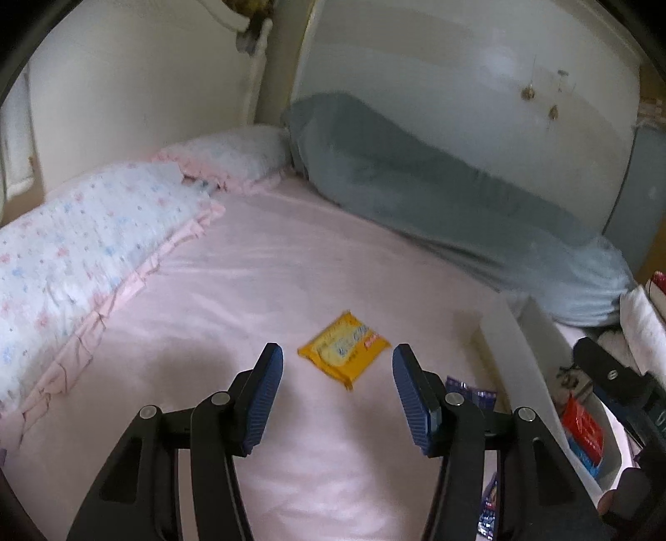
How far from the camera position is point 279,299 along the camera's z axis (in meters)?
0.371

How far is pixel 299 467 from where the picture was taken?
0.654 feet

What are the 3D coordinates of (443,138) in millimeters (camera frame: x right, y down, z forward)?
(390, -541, 787)

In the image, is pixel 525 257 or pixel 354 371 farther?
pixel 525 257

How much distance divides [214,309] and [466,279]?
1.792ft

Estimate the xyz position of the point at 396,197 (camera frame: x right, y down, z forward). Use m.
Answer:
(0.141, -0.209, 0.586)

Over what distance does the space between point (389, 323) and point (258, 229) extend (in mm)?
322

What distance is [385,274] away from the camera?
19.43 inches

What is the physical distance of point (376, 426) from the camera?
25.3cm

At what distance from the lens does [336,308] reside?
38.6 cm

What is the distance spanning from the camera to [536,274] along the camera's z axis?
49.5cm

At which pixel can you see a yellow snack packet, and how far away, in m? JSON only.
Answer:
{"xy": [345, 351], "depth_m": 0.308}

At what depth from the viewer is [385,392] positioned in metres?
0.291

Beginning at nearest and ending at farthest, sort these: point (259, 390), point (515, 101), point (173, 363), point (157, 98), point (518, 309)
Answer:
point (259, 390)
point (173, 363)
point (518, 309)
point (157, 98)
point (515, 101)

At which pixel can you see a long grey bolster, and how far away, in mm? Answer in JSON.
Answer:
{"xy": [437, 199], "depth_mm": 561}

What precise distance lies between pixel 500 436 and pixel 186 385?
0.284 metres

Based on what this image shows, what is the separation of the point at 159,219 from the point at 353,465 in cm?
48.4

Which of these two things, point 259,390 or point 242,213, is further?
point 242,213

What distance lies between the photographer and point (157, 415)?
0.062 meters
